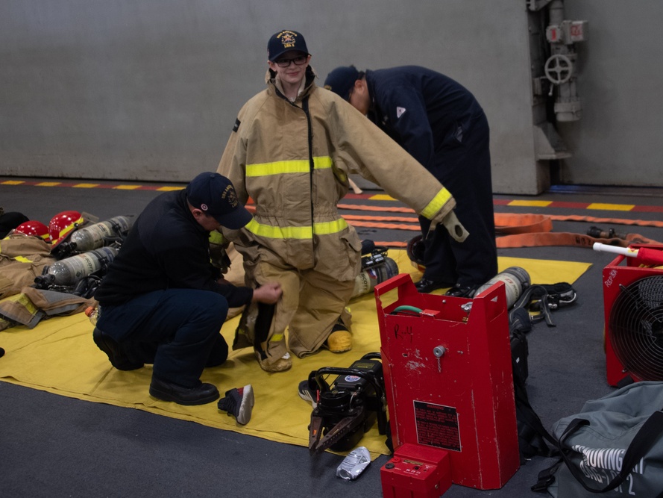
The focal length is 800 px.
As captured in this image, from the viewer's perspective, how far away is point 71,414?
4.25m

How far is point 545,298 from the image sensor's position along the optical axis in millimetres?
4814

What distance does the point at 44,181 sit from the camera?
11974 millimetres

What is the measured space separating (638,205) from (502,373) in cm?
464

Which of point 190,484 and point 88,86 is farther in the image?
point 88,86

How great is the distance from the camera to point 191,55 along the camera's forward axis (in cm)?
986

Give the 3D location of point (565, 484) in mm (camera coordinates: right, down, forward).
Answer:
(870, 876, 2991)

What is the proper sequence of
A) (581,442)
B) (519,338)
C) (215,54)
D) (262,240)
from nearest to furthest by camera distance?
(581,442) < (519,338) < (262,240) < (215,54)

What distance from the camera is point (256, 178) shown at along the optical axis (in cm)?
436

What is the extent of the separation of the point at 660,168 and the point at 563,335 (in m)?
3.66

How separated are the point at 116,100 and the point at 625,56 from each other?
657 centimetres

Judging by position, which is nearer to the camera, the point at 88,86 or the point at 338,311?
the point at 338,311

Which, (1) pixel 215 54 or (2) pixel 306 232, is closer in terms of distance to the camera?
(2) pixel 306 232

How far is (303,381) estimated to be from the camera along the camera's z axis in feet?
13.6

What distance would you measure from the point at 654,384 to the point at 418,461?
37.8 inches

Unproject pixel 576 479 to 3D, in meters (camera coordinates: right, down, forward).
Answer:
(0.90, 0.85, 2.95)

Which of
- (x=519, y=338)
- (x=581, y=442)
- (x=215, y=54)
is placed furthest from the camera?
(x=215, y=54)

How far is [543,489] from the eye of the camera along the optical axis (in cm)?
309

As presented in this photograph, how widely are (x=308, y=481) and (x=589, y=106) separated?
5.50 metres

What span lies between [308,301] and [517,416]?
1.70 metres

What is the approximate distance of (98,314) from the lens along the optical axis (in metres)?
4.92

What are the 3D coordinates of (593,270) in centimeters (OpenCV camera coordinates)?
(181, 15, 557)

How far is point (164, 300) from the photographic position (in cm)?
409
